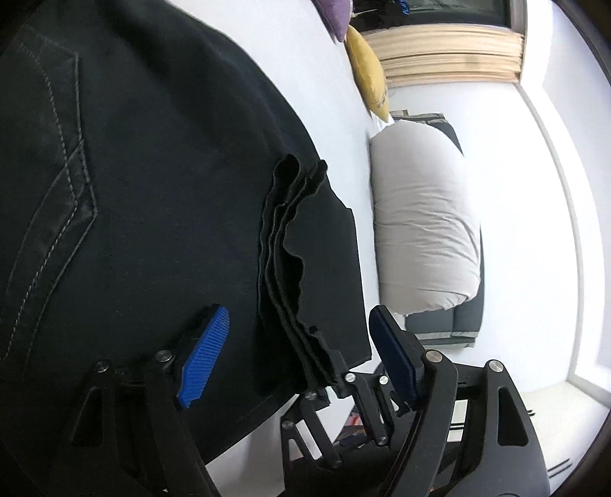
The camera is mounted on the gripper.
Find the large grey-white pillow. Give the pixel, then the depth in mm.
(x=424, y=222), 632 millimetres
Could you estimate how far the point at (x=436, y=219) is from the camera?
~621 millimetres
